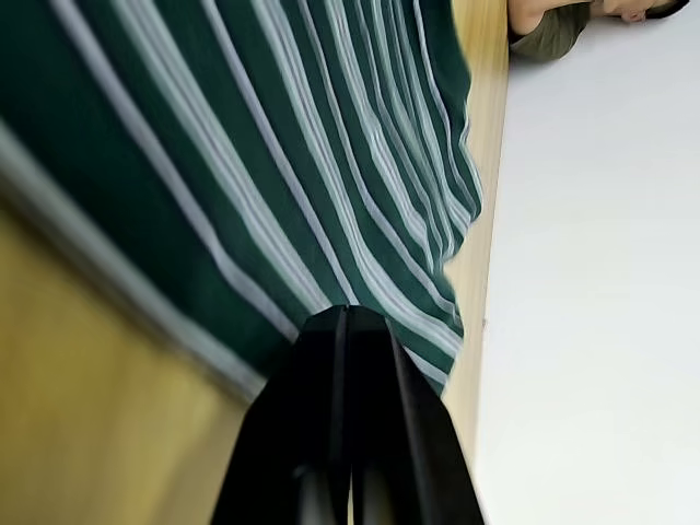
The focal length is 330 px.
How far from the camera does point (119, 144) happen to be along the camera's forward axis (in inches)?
2.77

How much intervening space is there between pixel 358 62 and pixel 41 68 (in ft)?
0.378

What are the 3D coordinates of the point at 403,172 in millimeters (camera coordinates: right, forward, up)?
(29, 182, 59)

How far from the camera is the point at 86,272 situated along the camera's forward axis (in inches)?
2.79

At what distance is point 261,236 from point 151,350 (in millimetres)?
42

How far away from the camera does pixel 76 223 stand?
0.221 ft

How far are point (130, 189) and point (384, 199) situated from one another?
4.46 inches

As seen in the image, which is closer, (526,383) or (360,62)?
(360,62)

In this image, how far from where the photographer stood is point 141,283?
0.259ft

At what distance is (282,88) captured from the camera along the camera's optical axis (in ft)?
0.340

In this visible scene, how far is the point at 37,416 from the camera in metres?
0.063

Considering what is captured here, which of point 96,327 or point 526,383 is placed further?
point 526,383

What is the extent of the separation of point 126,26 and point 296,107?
0.051 metres

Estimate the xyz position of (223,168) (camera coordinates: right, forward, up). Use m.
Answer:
(-0.034, 0.091, 0.030)

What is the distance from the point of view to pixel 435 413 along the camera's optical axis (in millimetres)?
62

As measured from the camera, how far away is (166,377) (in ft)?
0.275

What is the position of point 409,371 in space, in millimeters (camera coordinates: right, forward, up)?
(12, 68, -19)

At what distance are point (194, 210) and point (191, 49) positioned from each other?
0.038m

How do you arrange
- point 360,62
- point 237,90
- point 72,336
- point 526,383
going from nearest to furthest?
point 72,336 → point 237,90 → point 360,62 → point 526,383

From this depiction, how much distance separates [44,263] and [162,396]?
0.040 meters

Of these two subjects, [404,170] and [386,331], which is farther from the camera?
[404,170]

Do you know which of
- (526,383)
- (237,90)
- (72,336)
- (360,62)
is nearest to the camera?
(72,336)

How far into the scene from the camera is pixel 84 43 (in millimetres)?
62
